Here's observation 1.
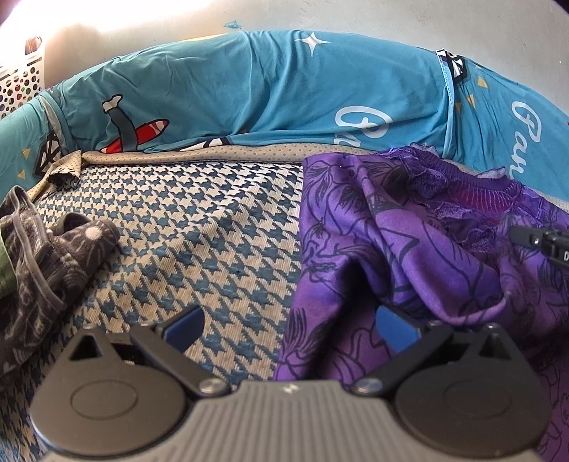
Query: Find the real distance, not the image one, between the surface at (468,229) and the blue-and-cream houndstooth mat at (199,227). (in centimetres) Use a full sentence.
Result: The straight-line distance between the surface at (468,229) and the blue-and-cream houndstooth mat at (199,227) is 27.0 cm.
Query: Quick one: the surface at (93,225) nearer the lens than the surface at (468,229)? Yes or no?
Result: Yes
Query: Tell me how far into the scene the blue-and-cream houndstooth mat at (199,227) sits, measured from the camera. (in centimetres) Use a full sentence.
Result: Relative to the camera, the blue-and-cream houndstooth mat at (199,227) sits at a depth of 23.5 cm.
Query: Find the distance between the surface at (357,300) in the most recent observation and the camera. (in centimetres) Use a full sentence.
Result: Measured from the camera, the surface at (357,300) in the most recent observation is 17.9 cm away.
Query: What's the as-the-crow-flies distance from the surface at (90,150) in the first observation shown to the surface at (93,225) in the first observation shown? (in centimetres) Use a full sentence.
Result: The surface at (93,225) in the first observation shown lies at a distance from the surface at (90,150) in the first observation shown of about 29.9 cm.
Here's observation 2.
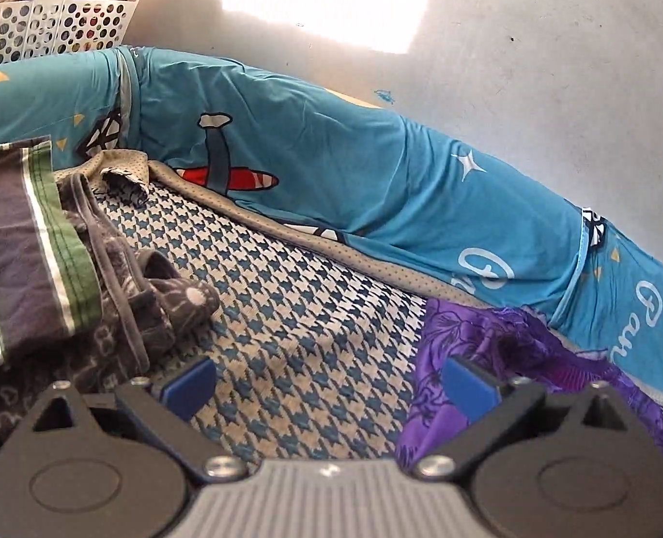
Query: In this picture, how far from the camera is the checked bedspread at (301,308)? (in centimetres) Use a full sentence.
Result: In this image, the depth of the checked bedspread at (301,308) is roughly 34.3 cm.
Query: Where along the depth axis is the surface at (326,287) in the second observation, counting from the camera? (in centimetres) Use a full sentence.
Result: Seen from the camera, the surface at (326,287) in the second observation lies at a depth of 38.0 cm.
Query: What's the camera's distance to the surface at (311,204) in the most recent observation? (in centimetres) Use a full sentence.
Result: The z-distance from the camera to the surface at (311,204) in the most recent observation is 45.5 cm.
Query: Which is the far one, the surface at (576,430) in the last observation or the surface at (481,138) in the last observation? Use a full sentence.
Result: As for the surface at (576,430) in the last observation and the surface at (481,138) in the last observation, the farther away is the surface at (481,138) in the last observation.
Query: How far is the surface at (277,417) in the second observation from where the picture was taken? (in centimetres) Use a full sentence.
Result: Seen from the camera, the surface at (277,417) in the second observation lies at a depth of 24.7 cm.
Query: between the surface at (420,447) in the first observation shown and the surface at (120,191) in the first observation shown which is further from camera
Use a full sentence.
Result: Of the surface at (420,447) in the first observation shown and the surface at (120,191) in the first observation shown, the camera is farther from the surface at (120,191) in the first observation shown.
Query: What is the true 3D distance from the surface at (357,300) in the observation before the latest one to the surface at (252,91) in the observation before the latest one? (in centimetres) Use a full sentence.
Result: distance from the surface at (357,300) in the observation before the latest one to the surface at (252,91) in the observation before the latest one is roughly 29.8 cm
